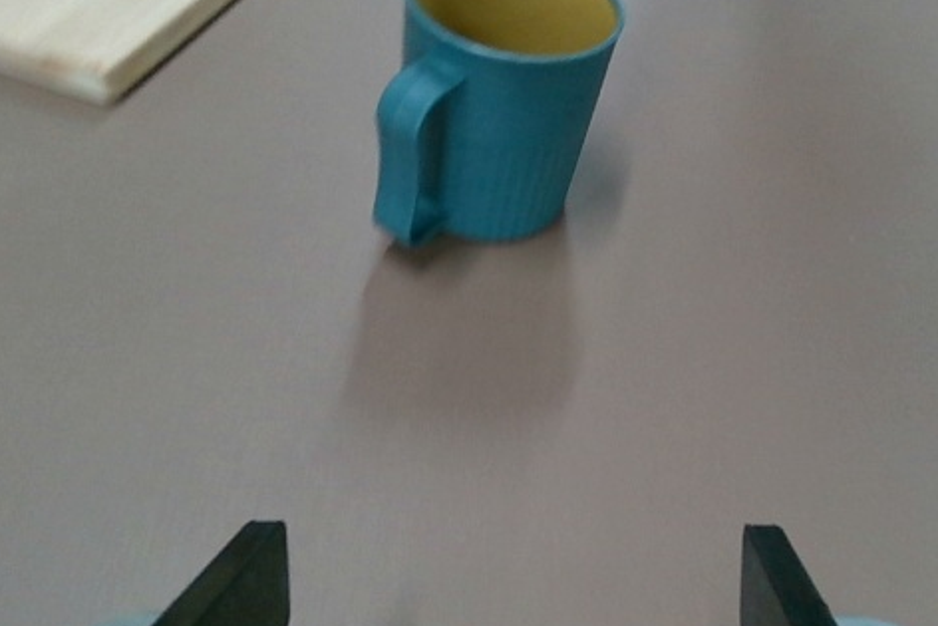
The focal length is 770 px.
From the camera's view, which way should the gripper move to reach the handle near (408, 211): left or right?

Left

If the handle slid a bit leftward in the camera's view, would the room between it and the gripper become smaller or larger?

Larger

